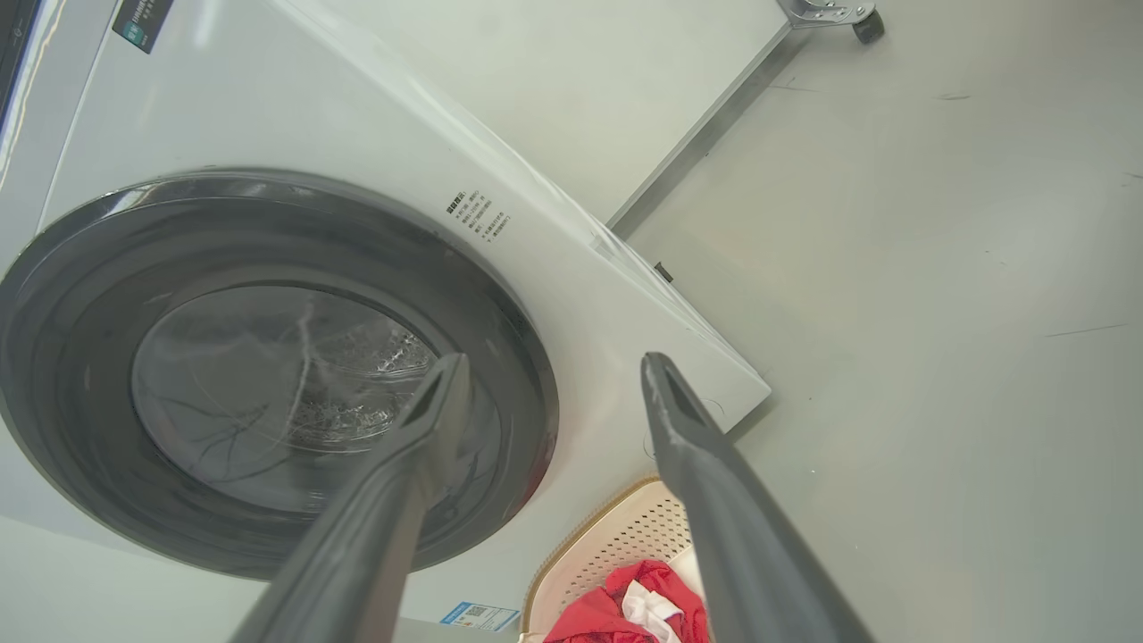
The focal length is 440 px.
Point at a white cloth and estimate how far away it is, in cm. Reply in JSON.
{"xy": [648, 608], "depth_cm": 50.3}
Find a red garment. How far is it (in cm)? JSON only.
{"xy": [601, 619], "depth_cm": 49.7}
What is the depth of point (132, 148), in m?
0.30
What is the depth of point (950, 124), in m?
0.56
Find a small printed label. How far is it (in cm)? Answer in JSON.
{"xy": [478, 617], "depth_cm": 69.7}
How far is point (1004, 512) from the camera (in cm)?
35.3
